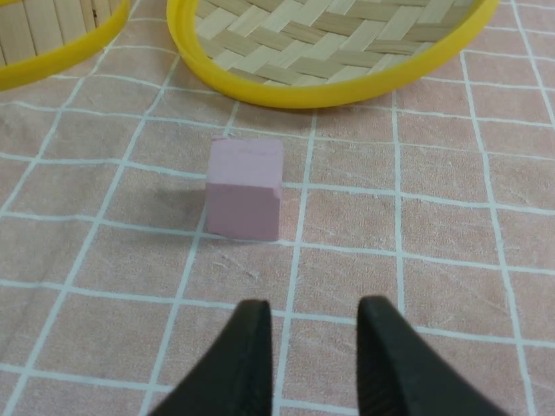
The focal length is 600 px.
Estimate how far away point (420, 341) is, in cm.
9.3
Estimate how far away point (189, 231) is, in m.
0.29
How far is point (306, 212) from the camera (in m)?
0.30
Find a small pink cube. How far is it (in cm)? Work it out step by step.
Location: (247, 160)
Edges: (241, 238), (246, 139)
Span in pixels = √((246 − 241)² + (238 − 139)²) = 99 px
True span ≈ 4.7 cm
Depth = focal length × true span ÷ span in pixels = 600 × 4.7 ÷ 99 = 28.5 cm
